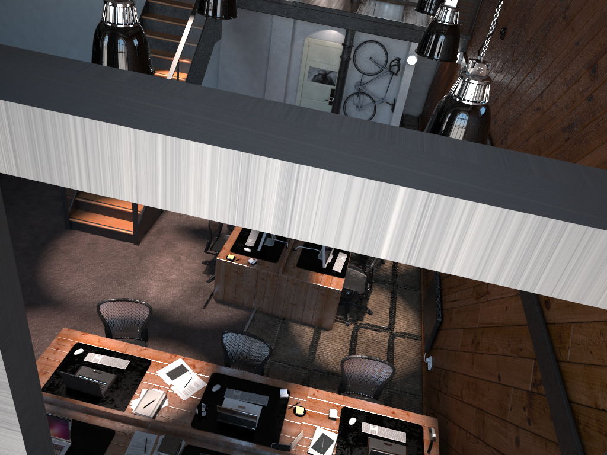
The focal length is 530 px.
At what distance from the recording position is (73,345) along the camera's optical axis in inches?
218

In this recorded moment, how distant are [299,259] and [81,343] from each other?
2983mm

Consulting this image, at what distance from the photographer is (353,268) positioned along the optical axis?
7.71 meters

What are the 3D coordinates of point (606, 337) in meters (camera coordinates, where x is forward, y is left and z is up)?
(2.84, -1.63, -0.60)

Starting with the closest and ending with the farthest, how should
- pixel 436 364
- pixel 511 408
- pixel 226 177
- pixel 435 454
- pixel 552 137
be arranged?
pixel 226 177
pixel 511 408
pixel 552 137
pixel 435 454
pixel 436 364

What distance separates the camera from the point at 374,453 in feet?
15.6

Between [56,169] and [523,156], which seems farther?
[523,156]

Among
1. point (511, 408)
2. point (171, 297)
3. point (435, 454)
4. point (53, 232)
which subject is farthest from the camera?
point (53, 232)

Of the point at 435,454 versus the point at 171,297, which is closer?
the point at 435,454

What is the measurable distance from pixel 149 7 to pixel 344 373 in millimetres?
7343

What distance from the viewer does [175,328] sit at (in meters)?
6.92

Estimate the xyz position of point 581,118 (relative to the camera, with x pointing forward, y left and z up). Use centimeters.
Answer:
(381, -201, 79)

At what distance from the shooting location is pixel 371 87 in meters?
11.6

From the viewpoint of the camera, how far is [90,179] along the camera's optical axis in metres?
0.38

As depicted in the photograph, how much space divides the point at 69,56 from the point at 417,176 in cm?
1455

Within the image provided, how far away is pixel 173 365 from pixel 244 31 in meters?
8.34

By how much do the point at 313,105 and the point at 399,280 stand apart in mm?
5369

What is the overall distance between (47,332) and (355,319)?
408cm

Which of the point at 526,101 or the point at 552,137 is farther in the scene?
the point at 526,101

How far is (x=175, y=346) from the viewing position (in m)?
6.68

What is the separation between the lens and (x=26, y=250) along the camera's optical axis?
25.5 feet

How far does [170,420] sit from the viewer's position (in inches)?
196

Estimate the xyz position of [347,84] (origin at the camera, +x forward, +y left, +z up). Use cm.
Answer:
(1161, -96, 316)
